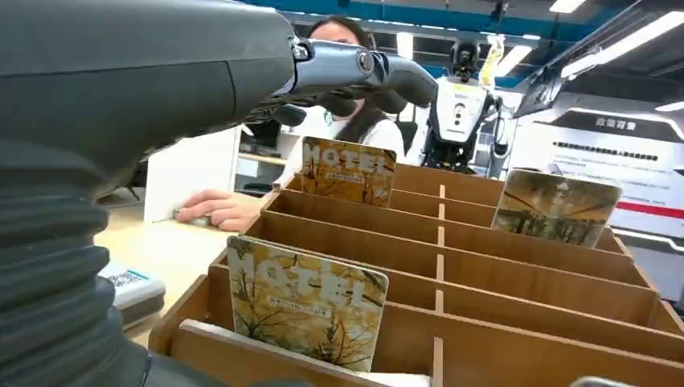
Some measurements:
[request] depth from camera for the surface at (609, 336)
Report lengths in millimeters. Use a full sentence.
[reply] The surface at (609, 336) sits 129 mm from the camera.
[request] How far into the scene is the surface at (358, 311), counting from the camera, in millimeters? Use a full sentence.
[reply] The surface at (358, 311) appears at a camera distance of 110 mm.
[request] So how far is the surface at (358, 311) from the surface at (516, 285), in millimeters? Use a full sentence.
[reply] Taking depth into account, the surface at (358, 311) and the surface at (516, 285) are 92 mm apart.
